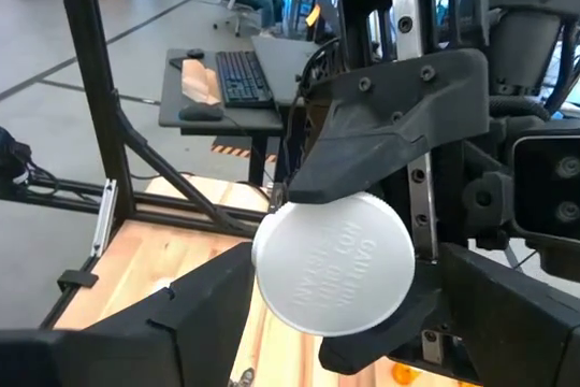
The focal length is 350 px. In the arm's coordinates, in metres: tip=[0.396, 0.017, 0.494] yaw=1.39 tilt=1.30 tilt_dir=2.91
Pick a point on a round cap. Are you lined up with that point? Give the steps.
Round cap: at (334, 266)
Where the gripper would land if lowered vertically: (350, 254)
Offset right in the picture ≈ -0.007 m
Offset up in the picture ≈ -0.010 m
Picture right, in the arm's axes = (cos(yaw), sin(yaw)) = (cos(1.39), sin(1.39)) = (0.180, 0.984)
Picture up, in the arm's axes = (-sin(yaw), cos(yaw)) = (-0.984, 0.180)
Move = offset right · picture right + offset up · picture up = -0.007 · (0.180, 0.984) + (-0.010) · (-0.984, 0.180) = (0.009, -0.009) m
Goal = tip + move = (0.396, 0.017) + (0.009, -0.009) = (0.405, 0.008) m
Length of the move = √(0.009² + (-0.009)²) = 0.013 m
Lined up (within 0.02 m)? 0.013 < 0.02, so yes
